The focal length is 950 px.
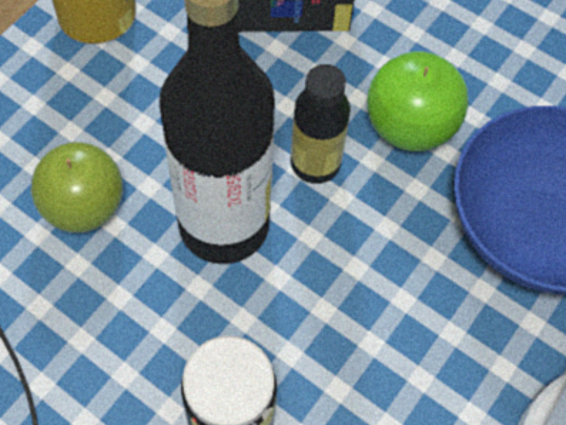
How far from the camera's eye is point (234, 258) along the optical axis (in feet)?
2.488

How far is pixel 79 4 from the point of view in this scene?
801 mm

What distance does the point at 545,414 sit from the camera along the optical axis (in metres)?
0.686

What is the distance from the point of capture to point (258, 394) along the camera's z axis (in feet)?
2.021

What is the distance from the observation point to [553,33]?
2.874 feet

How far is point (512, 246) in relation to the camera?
0.777 m

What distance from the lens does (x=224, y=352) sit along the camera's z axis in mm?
627

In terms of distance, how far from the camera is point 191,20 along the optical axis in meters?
0.525
